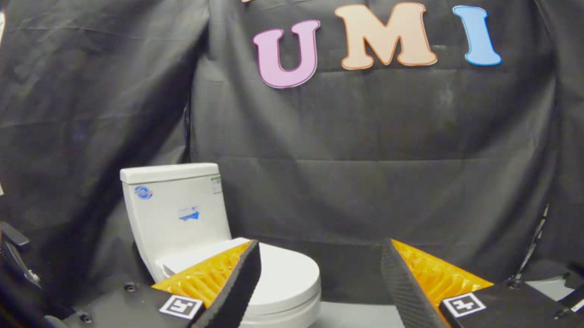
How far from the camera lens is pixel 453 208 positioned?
2.379ft

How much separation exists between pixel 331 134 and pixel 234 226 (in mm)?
650

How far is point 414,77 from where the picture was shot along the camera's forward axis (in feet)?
2.368

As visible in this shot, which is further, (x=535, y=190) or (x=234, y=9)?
(x=234, y=9)

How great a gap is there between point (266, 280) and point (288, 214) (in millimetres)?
503

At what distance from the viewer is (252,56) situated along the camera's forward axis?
969mm

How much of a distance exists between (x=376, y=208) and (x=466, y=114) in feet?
1.643

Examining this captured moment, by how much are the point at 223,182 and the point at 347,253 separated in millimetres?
631

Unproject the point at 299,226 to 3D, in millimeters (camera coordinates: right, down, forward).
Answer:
(27, 289, 971)

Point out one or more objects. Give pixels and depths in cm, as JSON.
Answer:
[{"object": "pale floor", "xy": [359, 327], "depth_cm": 73.3}]

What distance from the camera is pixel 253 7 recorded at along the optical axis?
934 millimetres

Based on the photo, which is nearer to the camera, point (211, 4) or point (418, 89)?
point (418, 89)

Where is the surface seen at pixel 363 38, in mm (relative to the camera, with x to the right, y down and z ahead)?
(245, -516, 749)

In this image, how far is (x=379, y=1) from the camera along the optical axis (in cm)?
70.6

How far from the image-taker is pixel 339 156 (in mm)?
872

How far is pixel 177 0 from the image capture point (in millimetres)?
876

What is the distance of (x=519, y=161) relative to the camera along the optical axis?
1.986 ft
